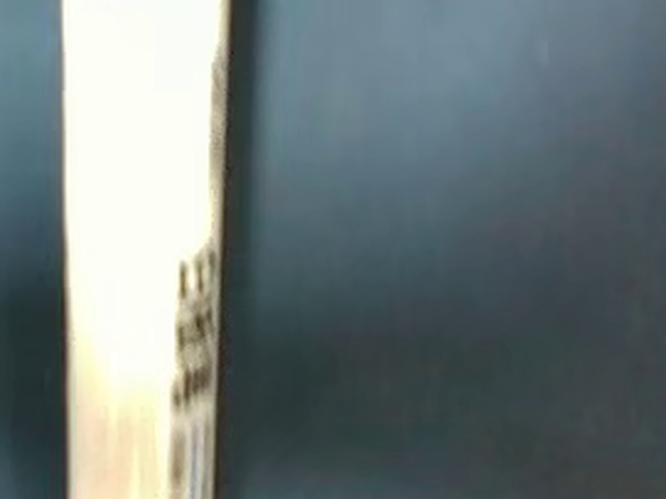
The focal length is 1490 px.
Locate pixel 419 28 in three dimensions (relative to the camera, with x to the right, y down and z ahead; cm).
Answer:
(0.8, -2.1, 14.6)

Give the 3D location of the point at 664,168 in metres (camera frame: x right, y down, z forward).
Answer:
(0.034, -0.008, 0.158)

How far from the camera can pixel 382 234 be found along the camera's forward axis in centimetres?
15.7

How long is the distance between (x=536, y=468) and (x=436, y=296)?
0.089 ft

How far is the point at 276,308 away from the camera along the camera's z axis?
160 millimetres

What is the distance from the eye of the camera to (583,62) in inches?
5.93

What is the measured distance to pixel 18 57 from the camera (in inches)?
5.60

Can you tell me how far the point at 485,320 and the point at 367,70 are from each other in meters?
0.033

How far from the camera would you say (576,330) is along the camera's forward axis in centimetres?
16.6

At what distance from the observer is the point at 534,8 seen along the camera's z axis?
14.7 cm

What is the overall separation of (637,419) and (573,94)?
4.1 cm

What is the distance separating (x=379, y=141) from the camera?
0.152 metres

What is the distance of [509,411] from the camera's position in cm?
17.0

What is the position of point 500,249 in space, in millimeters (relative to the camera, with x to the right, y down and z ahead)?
(17, 0, 160)

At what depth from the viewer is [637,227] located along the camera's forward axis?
0.527 ft
